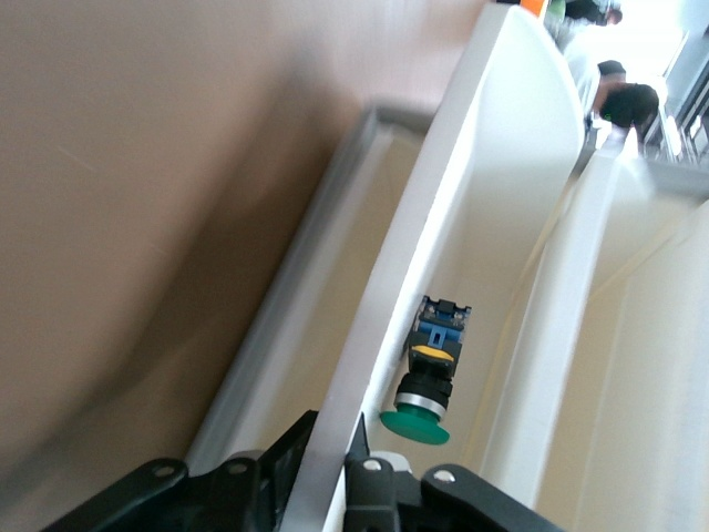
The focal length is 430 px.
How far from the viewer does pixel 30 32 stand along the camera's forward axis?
9.8 centimetres

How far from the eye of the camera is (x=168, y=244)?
0.532 feet

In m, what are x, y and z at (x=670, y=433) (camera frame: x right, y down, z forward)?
(0.155, 0.081, 0.211)

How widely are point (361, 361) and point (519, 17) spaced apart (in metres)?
0.154

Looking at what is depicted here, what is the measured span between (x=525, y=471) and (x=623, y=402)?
0.114 metres

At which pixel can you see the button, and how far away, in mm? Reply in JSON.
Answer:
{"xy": [427, 382], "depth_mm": 226}

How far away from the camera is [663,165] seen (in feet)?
0.798

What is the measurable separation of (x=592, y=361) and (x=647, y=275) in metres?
0.067

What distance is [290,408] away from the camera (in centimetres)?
23.9

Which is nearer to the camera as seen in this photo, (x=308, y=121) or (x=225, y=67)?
(x=225, y=67)

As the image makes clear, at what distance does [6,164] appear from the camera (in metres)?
0.102

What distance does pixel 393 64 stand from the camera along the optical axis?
1.032ft

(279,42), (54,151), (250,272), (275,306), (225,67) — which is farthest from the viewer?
(275,306)

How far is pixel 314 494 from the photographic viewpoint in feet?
0.388

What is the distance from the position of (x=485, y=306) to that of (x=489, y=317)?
0.011 meters

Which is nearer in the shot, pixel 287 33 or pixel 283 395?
pixel 287 33

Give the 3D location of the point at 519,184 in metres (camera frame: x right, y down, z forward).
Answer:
(0.104, -0.056, 0.277)

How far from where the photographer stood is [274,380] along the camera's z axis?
23.7cm
